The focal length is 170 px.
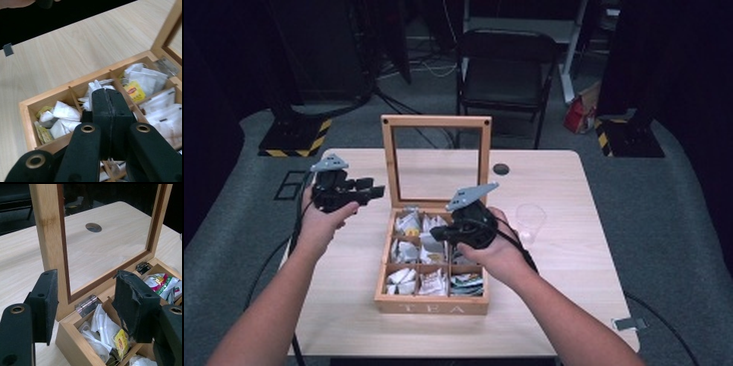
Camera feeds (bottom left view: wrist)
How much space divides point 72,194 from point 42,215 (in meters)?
0.036

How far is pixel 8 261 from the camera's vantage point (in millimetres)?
333

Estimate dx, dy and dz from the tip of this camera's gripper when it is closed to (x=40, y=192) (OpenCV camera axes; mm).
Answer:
(-34, -67, 2)

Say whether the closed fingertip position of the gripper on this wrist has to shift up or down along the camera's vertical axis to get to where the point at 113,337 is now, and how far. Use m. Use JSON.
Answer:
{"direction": "down", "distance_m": 0.070}

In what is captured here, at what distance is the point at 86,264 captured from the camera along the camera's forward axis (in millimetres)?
203

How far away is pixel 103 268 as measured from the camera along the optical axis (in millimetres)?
233

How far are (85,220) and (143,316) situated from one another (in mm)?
120

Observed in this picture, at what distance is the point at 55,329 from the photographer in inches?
10.35

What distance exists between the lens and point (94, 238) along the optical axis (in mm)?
194

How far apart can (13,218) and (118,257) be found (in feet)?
4.894

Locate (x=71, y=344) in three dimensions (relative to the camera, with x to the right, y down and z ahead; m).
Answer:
(-0.024, 0.084, 0.197)

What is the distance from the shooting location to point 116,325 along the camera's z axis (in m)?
0.228

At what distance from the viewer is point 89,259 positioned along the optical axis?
0.203 metres

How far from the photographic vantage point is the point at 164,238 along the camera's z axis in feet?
1.735

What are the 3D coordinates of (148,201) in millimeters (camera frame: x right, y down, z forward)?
(83, -107, 246)

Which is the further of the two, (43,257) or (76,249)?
(76,249)

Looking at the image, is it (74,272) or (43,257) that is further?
(74,272)

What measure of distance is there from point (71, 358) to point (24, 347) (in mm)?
191

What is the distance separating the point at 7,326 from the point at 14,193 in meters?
1.105

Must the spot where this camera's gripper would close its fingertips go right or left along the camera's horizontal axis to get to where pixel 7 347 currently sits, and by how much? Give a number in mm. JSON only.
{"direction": "left", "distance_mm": 23}

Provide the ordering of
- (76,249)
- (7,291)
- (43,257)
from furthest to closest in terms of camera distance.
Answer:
1. (7,291)
2. (76,249)
3. (43,257)

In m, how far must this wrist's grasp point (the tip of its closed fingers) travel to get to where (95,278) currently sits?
0.114

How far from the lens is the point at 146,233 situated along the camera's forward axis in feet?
0.932

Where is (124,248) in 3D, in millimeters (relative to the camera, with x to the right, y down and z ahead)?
(50, -41, 256)

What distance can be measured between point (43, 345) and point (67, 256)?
15.8 cm

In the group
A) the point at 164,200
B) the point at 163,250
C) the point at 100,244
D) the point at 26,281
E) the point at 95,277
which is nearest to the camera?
the point at 100,244

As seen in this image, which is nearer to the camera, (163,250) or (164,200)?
(164,200)
